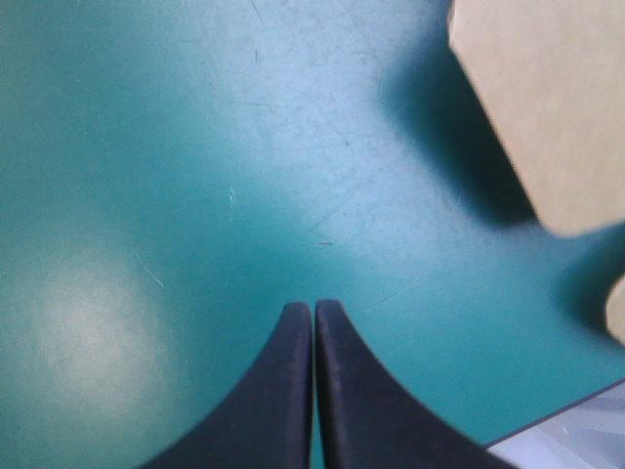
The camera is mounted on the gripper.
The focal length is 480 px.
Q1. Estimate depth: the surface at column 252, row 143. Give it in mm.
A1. Roughly 242mm.

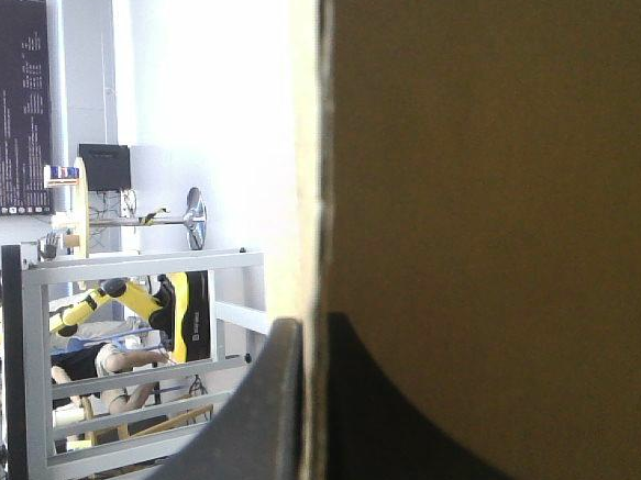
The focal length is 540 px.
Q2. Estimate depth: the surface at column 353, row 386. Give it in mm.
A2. Roughly 87mm.

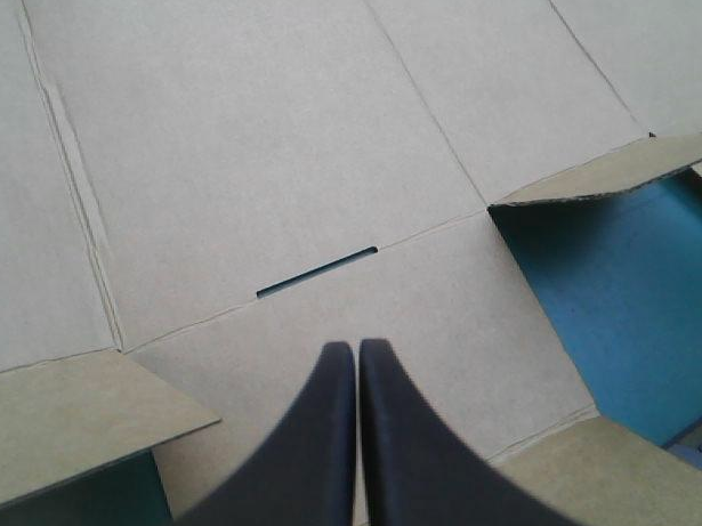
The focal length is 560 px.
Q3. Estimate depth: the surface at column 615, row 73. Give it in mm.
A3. Roughly 317mm.

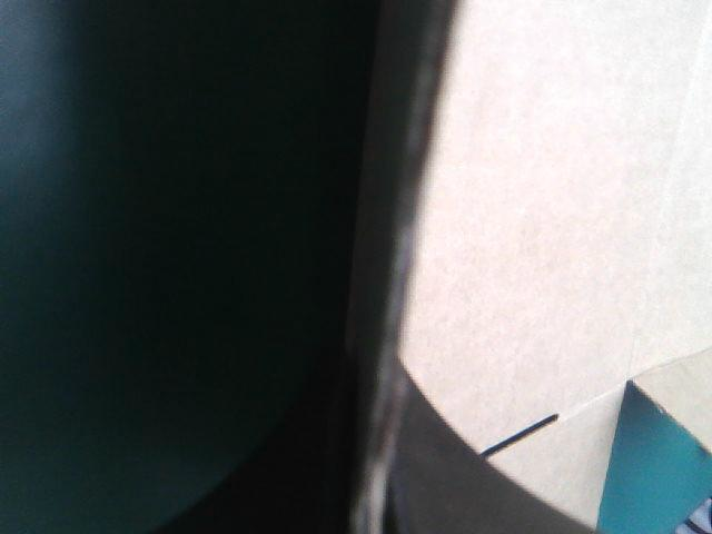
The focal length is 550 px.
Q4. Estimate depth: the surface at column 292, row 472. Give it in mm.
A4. Roughly 71mm.

